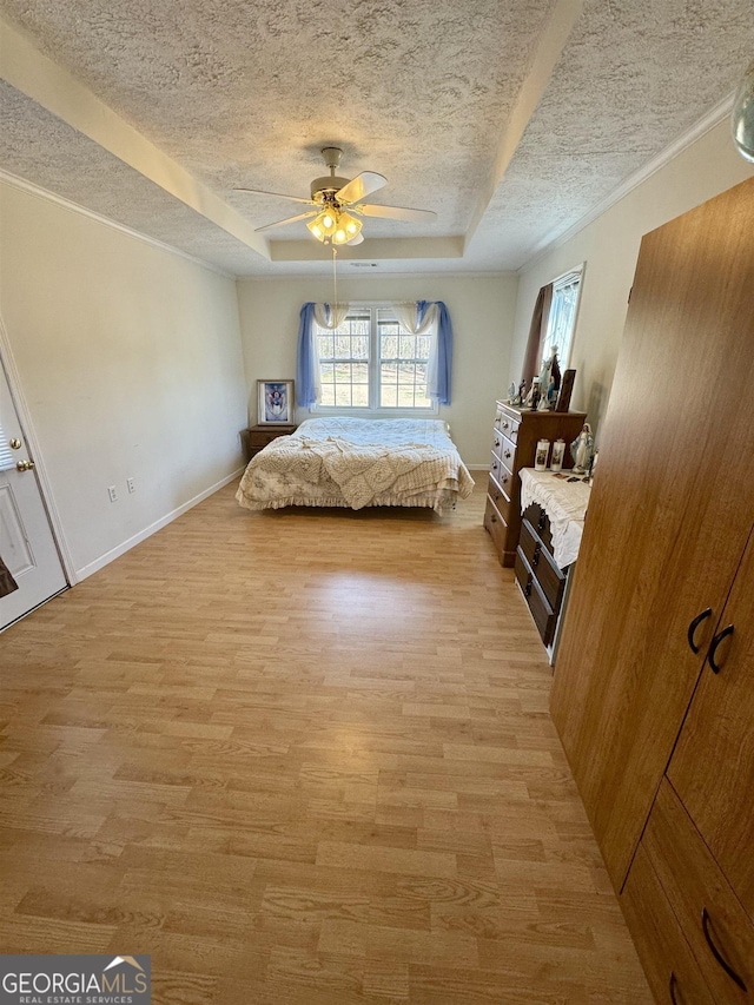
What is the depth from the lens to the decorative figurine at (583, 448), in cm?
234.6
